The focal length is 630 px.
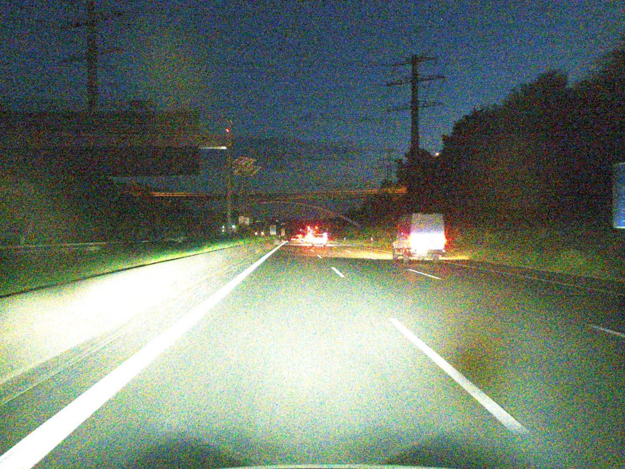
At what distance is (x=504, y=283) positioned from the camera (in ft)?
65.9

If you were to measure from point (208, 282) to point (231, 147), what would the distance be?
24172 millimetres

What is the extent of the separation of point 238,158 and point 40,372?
43.3m

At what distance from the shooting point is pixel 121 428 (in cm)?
492

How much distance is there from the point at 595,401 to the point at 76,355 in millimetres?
5856

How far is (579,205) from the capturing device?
39.1 m

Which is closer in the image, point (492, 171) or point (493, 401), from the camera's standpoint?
point (493, 401)

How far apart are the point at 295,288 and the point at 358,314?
5.74 metres

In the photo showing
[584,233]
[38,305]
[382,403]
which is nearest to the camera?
[382,403]

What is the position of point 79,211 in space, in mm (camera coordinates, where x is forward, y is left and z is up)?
(75008, 27807, 2599)

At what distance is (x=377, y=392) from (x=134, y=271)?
7436mm

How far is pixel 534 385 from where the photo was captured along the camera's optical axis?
6.45m

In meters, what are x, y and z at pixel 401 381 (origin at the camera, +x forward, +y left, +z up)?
(6.55, -0.92, -1.45)

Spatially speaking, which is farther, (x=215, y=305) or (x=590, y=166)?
(x=590, y=166)

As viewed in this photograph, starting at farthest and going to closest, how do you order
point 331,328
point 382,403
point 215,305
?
point 215,305, point 331,328, point 382,403

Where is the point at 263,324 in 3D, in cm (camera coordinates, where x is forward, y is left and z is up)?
(1064, 83, -144)

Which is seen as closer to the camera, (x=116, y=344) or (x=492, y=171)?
(x=116, y=344)

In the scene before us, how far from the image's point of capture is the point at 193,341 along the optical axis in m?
8.75

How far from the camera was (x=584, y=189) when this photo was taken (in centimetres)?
3882

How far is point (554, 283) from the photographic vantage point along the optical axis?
68.9 feet

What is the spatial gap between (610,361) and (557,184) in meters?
40.0

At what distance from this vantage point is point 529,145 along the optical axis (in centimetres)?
5706

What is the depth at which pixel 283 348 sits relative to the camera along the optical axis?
830 centimetres
